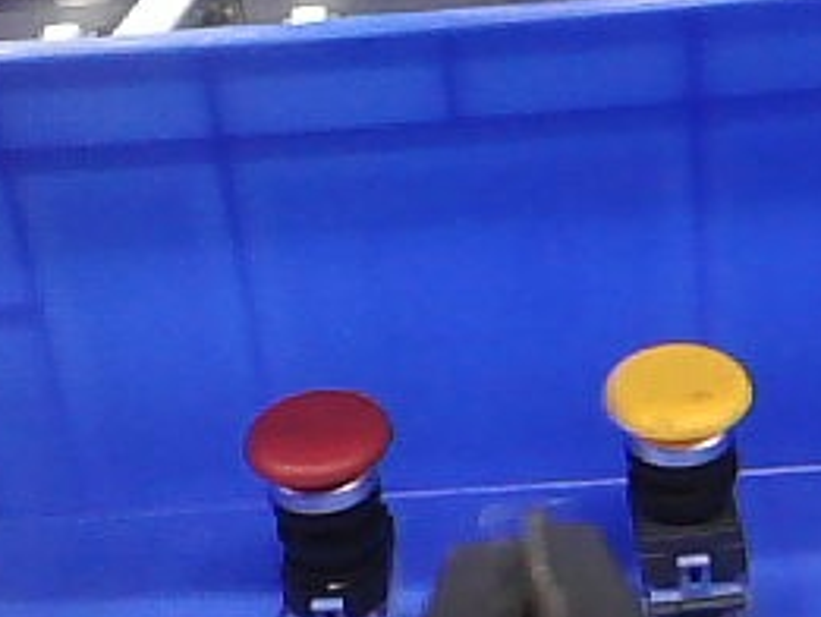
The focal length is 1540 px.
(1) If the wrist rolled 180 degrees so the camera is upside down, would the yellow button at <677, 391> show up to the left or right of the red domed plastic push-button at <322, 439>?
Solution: Left.
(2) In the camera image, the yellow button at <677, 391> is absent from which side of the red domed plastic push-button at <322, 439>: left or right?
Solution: Left.
